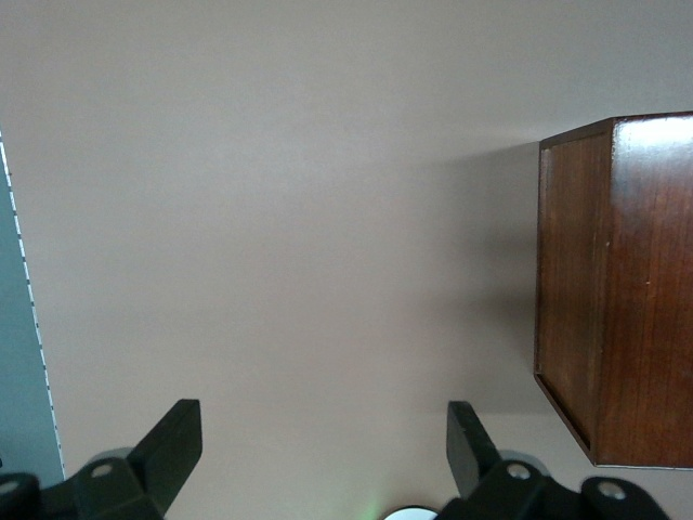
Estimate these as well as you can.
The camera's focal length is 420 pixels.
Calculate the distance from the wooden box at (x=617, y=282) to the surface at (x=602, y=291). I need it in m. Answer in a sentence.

The 3D distance between the wooden box at (x=617, y=282) and the surface at (x=602, y=291) comes to 0.016 m.

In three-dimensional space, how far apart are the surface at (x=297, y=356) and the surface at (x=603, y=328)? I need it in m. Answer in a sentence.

As the crow flies, the surface at (x=297, y=356) to the surface at (x=603, y=328) is 0.437 m.

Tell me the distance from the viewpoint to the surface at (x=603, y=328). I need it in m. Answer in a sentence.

Measured from the camera, the surface at (x=603, y=328) is 0.400 m away.

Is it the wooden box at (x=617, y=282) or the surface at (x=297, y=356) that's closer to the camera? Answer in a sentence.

Of the surface at (x=297, y=356) and the wooden box at (x=617, y=282), the one nearer the lens is the wooden box at (x=617, y=282).

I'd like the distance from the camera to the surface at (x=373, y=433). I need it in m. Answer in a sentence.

The photo places the surface at (x=373, y=433) at a depth of 0.683 m.

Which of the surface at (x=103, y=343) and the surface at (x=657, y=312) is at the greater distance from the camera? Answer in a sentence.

Of the two, the surface at (x=103, y=343) and the surface at (x=657, y=312), the farther is the surface at (x=103, y=343).

